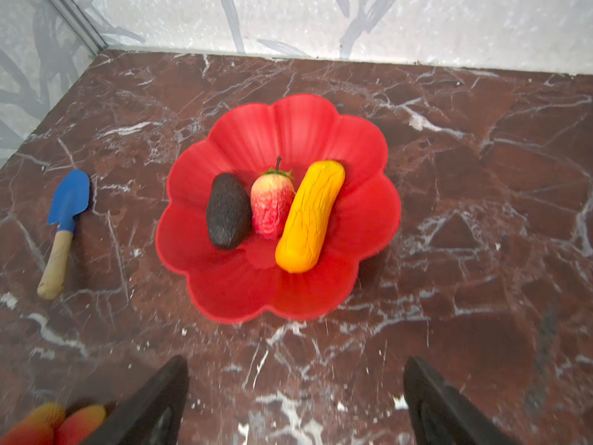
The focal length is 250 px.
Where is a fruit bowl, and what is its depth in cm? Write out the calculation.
Location: (239, 284)
Edges: (155, 235), (395, 189)
Size in the image = √((395 − 155)² + (235 − 189)²) = 244 px
Actual size ≈ 24.6 cm
Distance = focal length × actual size ÷ size in the image = 250 × 24.6 ÷ 244 = 25.2 cm
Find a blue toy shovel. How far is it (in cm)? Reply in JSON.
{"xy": [71, 195], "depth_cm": 38.2}
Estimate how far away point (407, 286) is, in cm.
24.7
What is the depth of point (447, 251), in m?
0.253
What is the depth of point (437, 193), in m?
0.280
